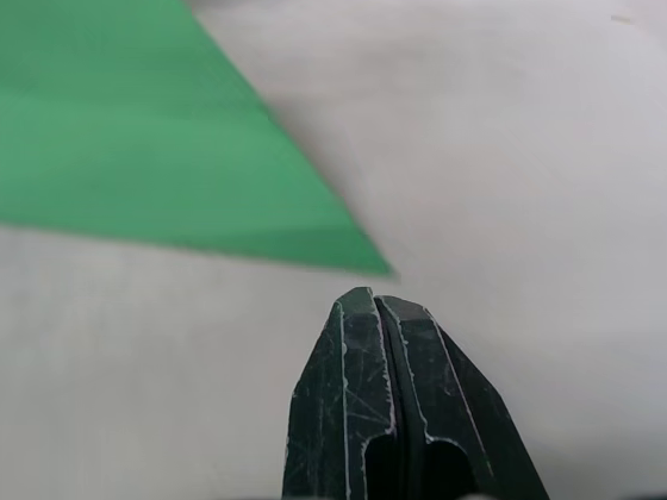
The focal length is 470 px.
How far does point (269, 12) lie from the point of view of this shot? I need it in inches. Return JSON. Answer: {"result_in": 6.5}
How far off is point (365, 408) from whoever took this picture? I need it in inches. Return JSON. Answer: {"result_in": 2.4}
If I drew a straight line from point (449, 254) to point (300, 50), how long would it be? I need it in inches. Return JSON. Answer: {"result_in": 3.5}
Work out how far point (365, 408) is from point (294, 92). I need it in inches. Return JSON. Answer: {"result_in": 4.6}
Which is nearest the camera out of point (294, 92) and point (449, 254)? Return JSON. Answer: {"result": "point (449, 254)"}
